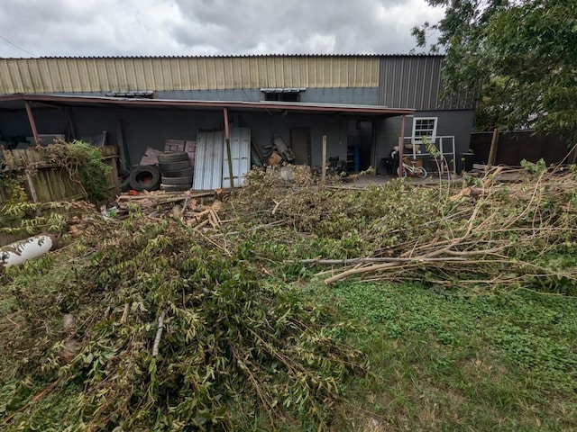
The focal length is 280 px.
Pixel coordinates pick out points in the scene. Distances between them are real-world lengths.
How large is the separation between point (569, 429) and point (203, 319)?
2.31 meters

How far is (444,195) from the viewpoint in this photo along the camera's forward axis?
4363 mm

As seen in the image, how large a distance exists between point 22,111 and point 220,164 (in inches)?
289

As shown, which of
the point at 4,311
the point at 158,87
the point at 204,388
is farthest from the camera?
the point at 158,87

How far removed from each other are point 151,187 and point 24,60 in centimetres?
700

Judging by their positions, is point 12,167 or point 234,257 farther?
point 12,167

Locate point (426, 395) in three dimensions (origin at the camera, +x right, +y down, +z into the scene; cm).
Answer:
(92, 120, 184)

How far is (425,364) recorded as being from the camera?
82.4 inches

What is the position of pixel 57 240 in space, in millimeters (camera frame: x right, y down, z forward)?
(-3672, 394, 4387)

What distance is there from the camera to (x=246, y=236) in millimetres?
4184

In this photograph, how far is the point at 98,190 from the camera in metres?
6.12

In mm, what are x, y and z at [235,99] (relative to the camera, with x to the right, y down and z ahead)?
(-2018, -4467, 10570)

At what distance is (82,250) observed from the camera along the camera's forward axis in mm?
2719

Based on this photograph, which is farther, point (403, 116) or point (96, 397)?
point (403, 116)

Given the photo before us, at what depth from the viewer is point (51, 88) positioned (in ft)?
32.3

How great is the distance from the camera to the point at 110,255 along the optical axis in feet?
8.44

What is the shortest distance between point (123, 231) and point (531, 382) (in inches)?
138

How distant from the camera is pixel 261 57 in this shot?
10172mm

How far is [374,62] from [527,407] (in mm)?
11522

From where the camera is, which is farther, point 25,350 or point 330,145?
point 330,145

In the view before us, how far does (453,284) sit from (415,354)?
4.21ft

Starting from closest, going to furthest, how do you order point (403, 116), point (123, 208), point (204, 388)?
point (204, 388) → point (123, 208) → point (403, 116)

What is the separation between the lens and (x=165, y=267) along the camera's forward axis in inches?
89.7
